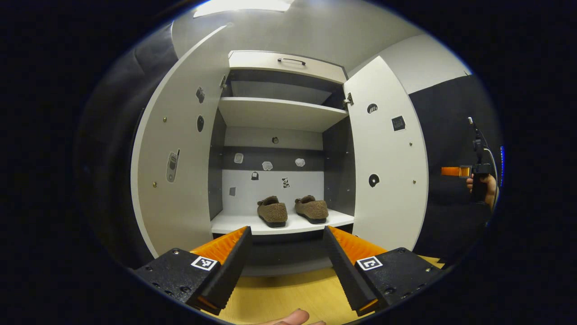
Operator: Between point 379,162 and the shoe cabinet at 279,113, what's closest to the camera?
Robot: point 379,162
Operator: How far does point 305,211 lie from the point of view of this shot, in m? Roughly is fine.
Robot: 0.45 metres
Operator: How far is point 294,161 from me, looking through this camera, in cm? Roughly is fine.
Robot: 68 centimetres
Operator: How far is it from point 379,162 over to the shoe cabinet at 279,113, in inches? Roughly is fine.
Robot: 15 inches
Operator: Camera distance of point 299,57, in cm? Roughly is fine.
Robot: 46 centimetres
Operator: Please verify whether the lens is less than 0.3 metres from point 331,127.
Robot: no
